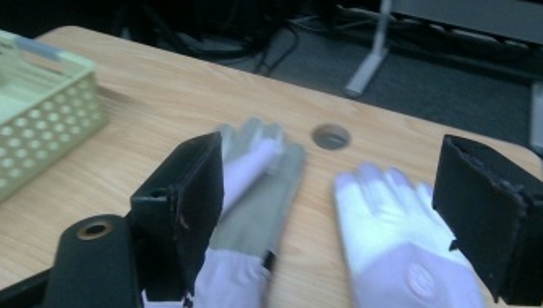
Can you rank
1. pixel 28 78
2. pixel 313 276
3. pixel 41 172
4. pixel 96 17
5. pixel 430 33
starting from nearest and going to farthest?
pixel 313 276
pixel 41 172
pixel 28 78
pixel 96 17
pixel 430 33

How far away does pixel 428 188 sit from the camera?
34.7 centimetres

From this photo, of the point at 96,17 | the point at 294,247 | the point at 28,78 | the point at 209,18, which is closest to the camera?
the point at 294,247

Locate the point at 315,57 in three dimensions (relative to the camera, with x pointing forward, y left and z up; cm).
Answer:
(177.4, -22.6, 49.3)

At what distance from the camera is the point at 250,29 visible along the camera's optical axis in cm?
172.4

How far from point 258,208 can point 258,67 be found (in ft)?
4.753

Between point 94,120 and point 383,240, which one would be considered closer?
point 383,240

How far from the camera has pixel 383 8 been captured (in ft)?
5.125

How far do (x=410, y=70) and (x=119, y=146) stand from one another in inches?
61.54

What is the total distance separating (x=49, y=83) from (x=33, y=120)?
0.410ft

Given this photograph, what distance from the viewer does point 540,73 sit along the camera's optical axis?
1658 mm

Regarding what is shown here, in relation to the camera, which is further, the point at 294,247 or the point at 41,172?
the point at 41,172

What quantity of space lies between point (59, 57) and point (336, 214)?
0.372 metres

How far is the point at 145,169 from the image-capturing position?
0.410 metres

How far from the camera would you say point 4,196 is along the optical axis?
37.6 centimetres

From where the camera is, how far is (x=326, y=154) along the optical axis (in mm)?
420

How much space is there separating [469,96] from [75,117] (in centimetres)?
159.1

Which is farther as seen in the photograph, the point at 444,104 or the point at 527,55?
the point at 527,55

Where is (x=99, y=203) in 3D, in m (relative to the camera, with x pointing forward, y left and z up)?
(0.377, 0.177, -0.051)

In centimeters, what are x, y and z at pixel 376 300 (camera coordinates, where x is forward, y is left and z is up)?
(26.2, -8.0, -11.0)

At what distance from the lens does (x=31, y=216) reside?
0.366 m

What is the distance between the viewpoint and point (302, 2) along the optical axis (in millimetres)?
2114

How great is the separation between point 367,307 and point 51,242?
29.3 cm
